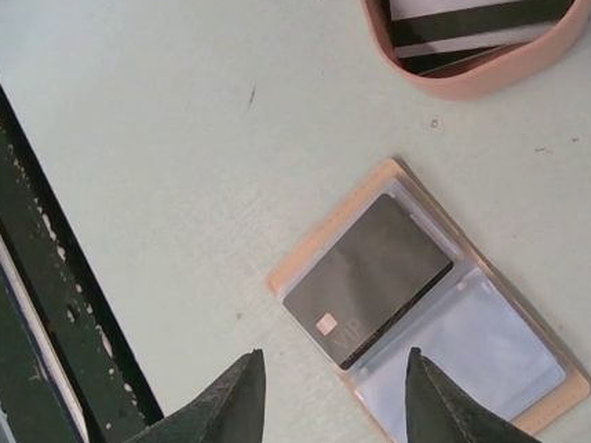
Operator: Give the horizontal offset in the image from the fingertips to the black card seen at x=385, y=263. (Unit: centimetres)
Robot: Estimate: 2.6 centimetres to the right.
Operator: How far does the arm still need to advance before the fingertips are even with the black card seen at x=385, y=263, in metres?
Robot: The black card seen at x=385, y=263: 0.131 metres.
